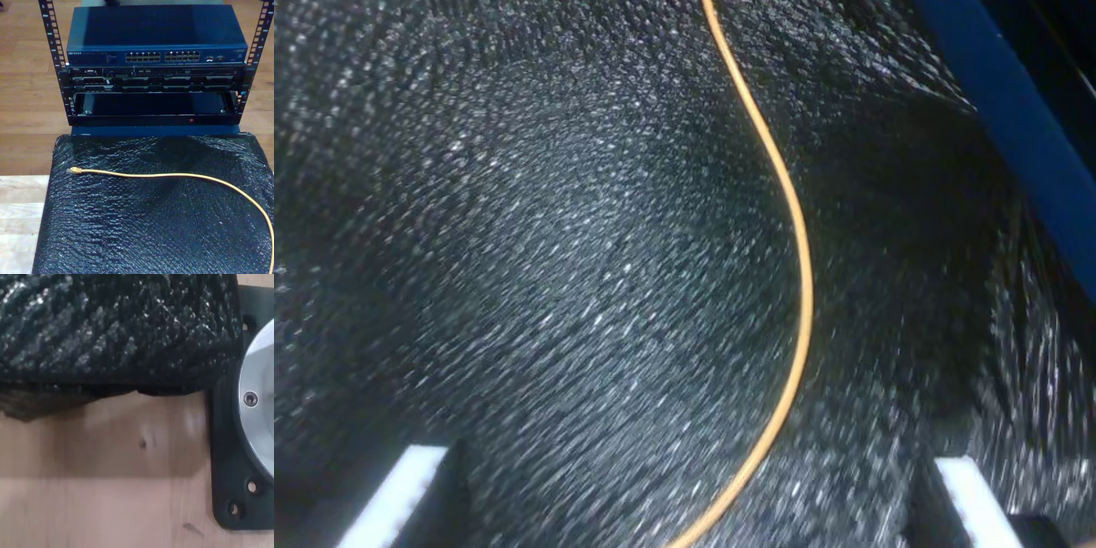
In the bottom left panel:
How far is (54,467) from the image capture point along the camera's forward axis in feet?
1.01

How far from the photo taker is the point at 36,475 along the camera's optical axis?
306 mm

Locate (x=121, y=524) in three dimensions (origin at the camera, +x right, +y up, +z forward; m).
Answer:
(-0.008, -0.061, 0.312)

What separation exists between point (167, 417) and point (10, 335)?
13.4 centimetres

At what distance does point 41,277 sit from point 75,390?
0.05 meters

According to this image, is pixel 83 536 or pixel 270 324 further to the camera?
pixel 270 324

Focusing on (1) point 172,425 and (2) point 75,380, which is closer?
(2) point 75,380

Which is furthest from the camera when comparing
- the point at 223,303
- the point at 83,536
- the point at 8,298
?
the point at 83,536

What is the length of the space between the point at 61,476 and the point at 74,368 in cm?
10.2

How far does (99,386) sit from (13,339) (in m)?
0.04

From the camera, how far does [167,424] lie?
329mm

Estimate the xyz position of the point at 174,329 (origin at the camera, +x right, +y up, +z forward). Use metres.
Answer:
(0.015, 0.033, 0.234)

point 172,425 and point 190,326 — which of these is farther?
point 172,425

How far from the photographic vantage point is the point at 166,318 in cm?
23.4

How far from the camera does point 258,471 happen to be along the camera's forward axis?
33.1cm

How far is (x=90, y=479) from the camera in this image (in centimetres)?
31.2

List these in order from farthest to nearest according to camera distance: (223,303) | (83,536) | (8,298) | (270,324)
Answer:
(270,324) > (83,536) > (223,303) > (8,298)

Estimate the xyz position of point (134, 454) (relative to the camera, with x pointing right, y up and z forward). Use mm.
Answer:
(-1, -24, 321)

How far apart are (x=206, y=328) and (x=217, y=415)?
0.10 meters

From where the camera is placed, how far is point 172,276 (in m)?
0.24

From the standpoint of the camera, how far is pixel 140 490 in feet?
1.04

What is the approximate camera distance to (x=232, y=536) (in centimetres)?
32.6
